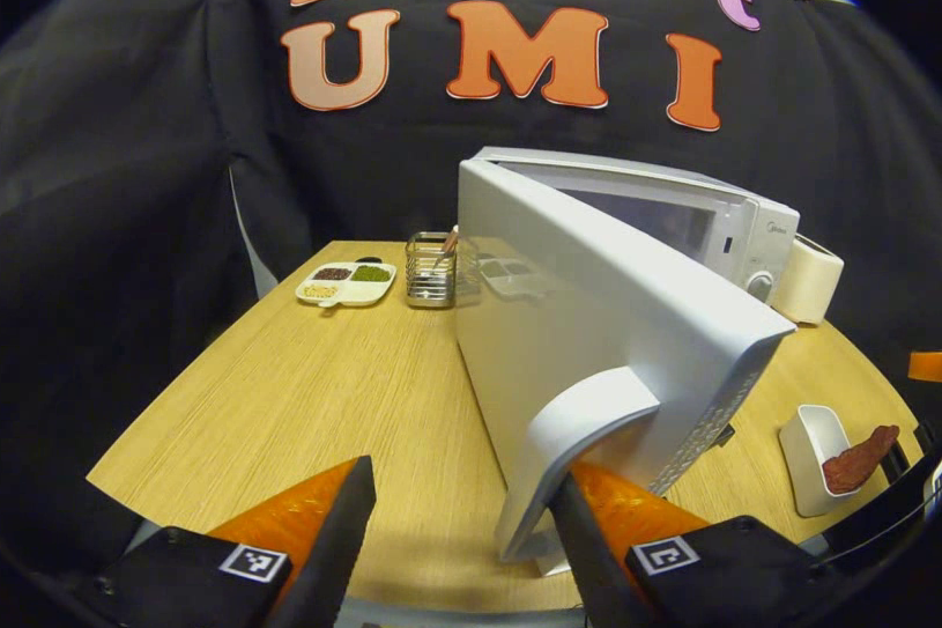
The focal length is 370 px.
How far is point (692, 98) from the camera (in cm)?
64.7
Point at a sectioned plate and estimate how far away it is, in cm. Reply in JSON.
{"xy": [347, 282], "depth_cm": 67.8}
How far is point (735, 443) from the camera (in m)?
0.319
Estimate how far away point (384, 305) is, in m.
0.632
